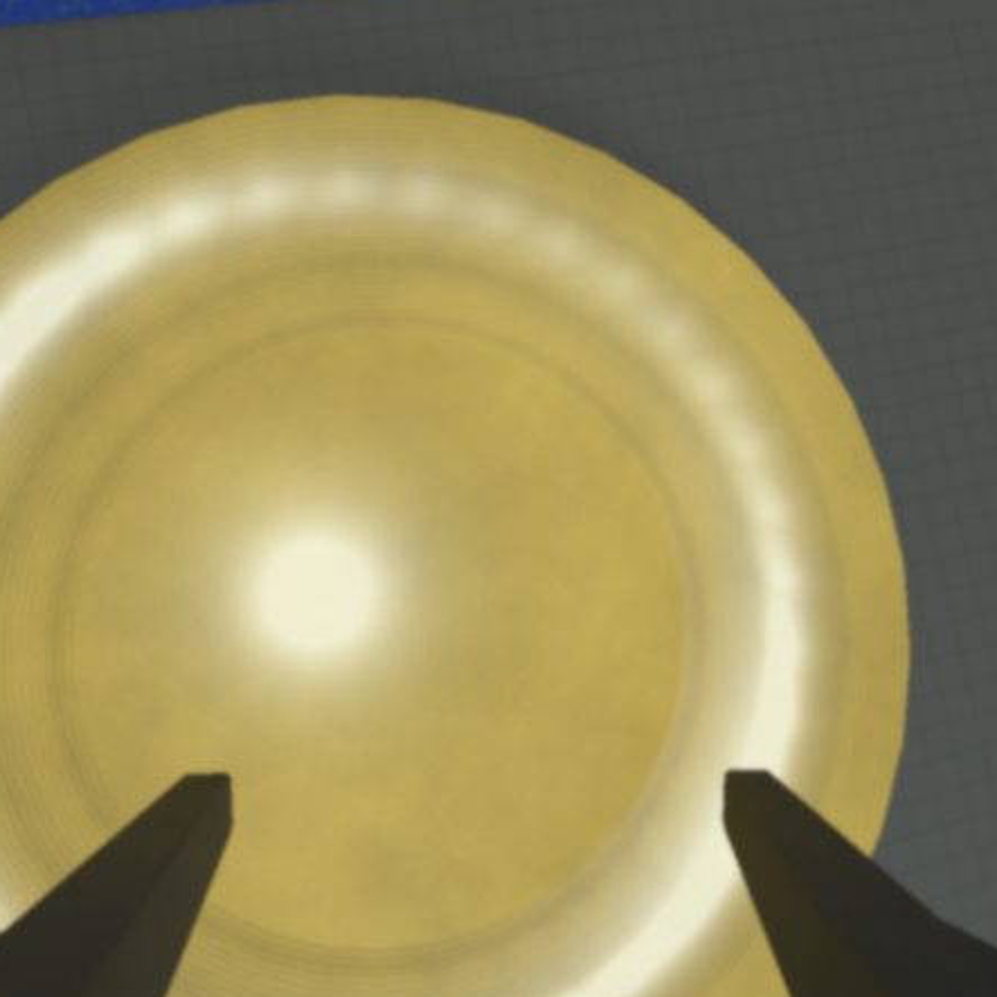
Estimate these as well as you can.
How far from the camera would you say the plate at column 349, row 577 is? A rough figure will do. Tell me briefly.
Somewhere near 10 inches.
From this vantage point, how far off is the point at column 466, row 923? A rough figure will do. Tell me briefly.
It's 10 inches away.
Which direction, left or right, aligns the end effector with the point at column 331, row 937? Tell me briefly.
It's left for the point at column 331, row 937.
